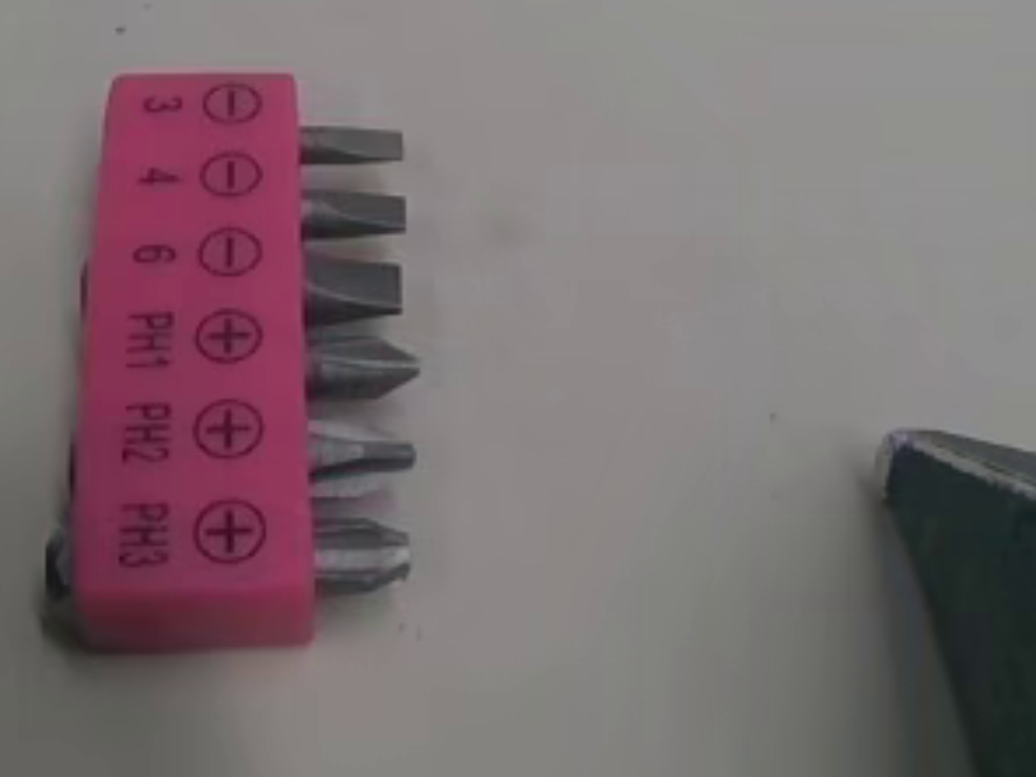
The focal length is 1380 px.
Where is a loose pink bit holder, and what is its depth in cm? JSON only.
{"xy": [197, 365], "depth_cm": 9.6}
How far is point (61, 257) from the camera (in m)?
0.11
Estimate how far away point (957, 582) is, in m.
0.09
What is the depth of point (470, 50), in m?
0.12
